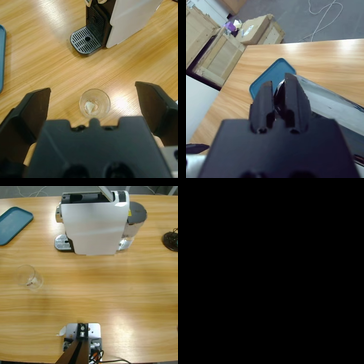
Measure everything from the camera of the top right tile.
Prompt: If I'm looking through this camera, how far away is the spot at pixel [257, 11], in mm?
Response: About 3199 millimetres

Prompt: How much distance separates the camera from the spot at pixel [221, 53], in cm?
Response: About 105.1 centimetres

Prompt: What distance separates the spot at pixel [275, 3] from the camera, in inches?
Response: About 111.3 inches

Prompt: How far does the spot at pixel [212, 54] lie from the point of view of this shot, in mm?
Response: About 1010 millimetres

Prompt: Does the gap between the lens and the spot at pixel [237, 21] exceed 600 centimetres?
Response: No

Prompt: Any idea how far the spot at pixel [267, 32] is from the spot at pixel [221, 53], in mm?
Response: About 496 millimetres

